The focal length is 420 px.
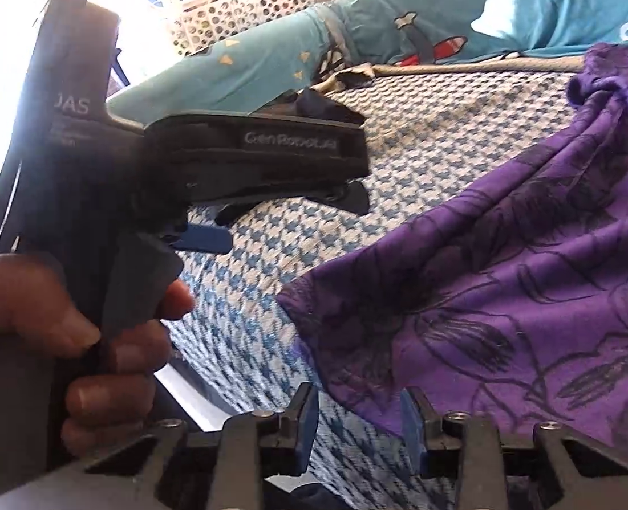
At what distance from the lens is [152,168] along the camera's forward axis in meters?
0.136

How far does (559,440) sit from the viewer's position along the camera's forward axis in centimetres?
7.2

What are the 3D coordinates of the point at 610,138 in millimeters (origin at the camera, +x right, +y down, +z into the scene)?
(191, -83, 224)

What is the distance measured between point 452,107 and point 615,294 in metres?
0.333

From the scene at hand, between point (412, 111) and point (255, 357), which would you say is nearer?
point (255, 357)

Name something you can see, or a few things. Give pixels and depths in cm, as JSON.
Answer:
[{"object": "purple garment", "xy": [611, 264], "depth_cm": 17.3}]

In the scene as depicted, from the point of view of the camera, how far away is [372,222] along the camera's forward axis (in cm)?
31.5

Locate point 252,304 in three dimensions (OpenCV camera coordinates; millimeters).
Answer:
(-44, 35, 304)

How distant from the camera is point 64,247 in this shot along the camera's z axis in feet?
0.408

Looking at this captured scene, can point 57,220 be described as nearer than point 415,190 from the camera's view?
Yes

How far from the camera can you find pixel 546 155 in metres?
0.237

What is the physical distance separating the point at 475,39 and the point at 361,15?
0.242m

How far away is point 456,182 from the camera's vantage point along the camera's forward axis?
0.323m

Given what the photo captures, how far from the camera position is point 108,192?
5.13 inches

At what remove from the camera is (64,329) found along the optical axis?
115mm

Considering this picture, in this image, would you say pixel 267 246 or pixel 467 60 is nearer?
pixel 267 246

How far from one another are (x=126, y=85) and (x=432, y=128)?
90.3 centimetres

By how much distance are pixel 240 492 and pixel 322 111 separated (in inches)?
17.21
